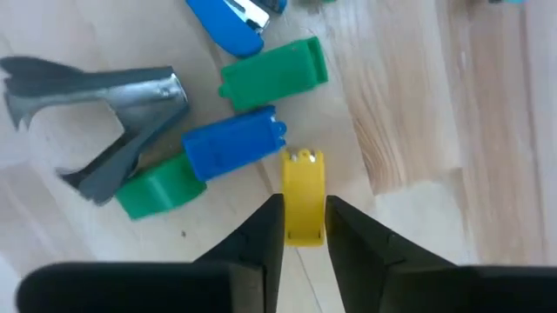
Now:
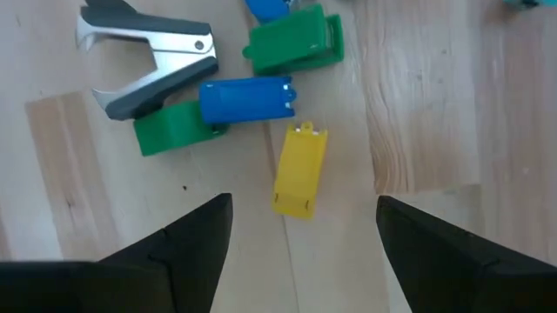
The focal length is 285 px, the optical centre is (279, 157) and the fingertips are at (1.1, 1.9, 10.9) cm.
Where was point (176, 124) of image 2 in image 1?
[166, 187]
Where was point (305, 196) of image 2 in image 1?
[316, 227]
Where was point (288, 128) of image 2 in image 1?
[284, 159]
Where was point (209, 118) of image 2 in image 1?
[202, 173]
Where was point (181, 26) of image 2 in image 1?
[139, 76]
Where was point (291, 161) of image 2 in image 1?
[296, 194]
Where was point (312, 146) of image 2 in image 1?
[313, 175]
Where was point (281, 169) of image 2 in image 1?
[287, 204]
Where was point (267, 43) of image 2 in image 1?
[247, 82]
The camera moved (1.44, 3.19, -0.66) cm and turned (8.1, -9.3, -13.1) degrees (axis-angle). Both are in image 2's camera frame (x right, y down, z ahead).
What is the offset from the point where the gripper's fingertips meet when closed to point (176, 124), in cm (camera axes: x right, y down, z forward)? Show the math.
Match in image 1: (166, 187)
Lens distortion: small
Without the rotation = (166, 187) rotated by (-8.1, 9.3, 13.1) degrees = (207, 205)
Shift in y = 205 − 124 = 81 px
Pixels from centre = 205 − 157 = 48 px
Depth = (focal length × move down − pixels from centre × move ahead) / shift = (285 × 3.19 − 48 × (-0.66)) / 81 = (909.15 − (-31.68)) / 81 = 940.83 / 81 = 11.6 cm
Right of the camera = (x − centre x) × depth / focal length = (176 − 279) × 11.6 / 285 = -4.2 cm
Down from the camera = (y − centre y) × depth / focal length = (124 − 157) × 11.6 / 285 = -1.3 cm
From the fingertips = (right, down, depth) − fingertips = (-4.2, -1.3, 11.6) − (1.1, 1.9, 10.9) = (-5.3, -3.2, 0.7) cm
Would closing now pinch that exact spot? no
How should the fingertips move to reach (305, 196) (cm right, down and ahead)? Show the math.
Match in image 1: (316, 227)
Lens distortion: small
Without the rotation = (316, 227) rotated by (-8.1, 9.3, 13.1) degrees = (344, 287)
Shift in y = 287 − 196 = 91 px
Pixels from centre = 287 − 157 = 130 px
Depth = (focal length × move down − pixels from centre × move ahead) / shift = (285 × 3.19 − 130 × (-0.66)) / 91 = (909.15 − (-85.8)) / 91 = 994.95 / 91 = 10.9 cm
Right of the camera = (x − centre x) × depth / focal length = (305 − 279) × 10.9 / 285 = 1.0 cm
Down from the camera = (y − centre y) × depth / focal length = (196 − 157) × 10.9 / 285 = 1.5 cm
From the fingertips = (right, down, depth) − fingertips = (1.0, 1.5, 10.9) − (1.1, 1.9, 10.9) = (-0.1, -0.4, 0.0) cm
Would closing now pinch that exact spot? yes
